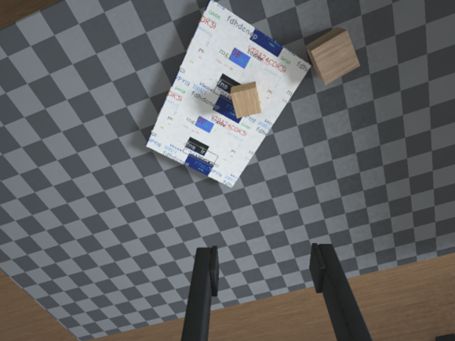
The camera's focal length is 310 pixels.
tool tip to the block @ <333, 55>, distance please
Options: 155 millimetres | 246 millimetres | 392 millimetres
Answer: 246 millimetres
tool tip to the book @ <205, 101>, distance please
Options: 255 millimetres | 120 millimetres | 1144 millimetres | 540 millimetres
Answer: 255 millimetres
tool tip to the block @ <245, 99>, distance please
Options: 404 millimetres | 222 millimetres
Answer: 222 millimetres
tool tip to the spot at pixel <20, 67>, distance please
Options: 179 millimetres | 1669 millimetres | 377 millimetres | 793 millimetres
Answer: 377 millimetres
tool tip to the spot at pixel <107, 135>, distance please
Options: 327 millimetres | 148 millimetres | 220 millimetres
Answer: 327 millimetres
